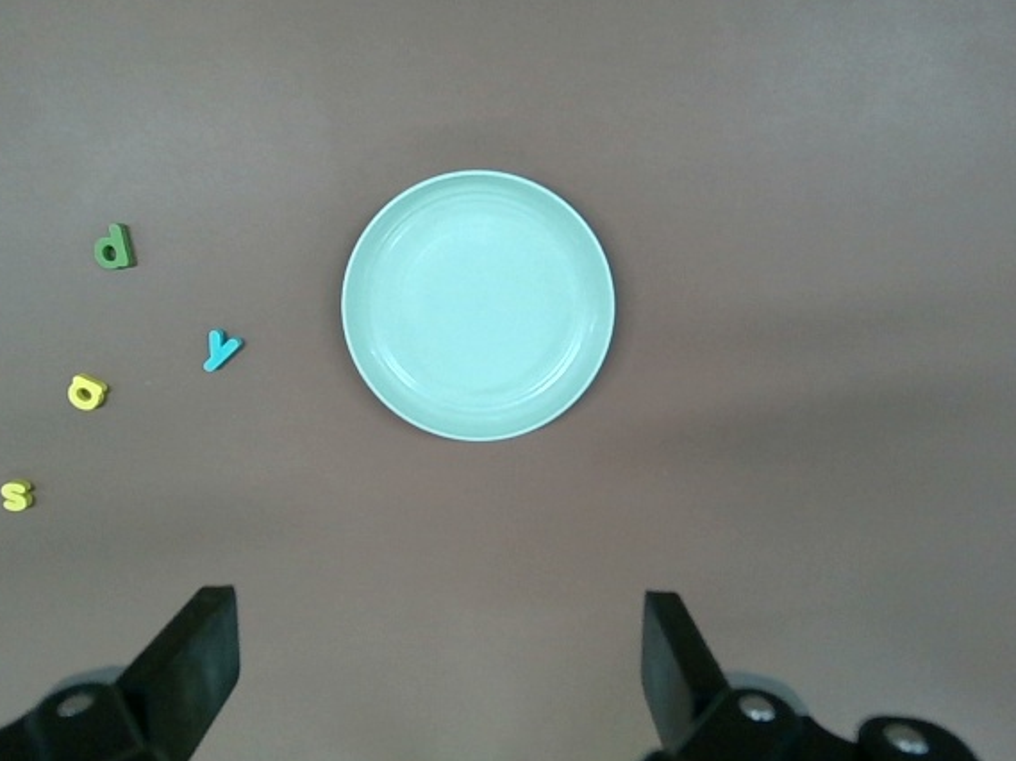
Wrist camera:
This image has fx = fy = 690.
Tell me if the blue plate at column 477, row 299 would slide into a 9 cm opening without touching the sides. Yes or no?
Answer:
No.
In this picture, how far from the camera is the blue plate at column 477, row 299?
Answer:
The distance between the lens and the blue plate at column 477, row 299 is 52.3 cm.
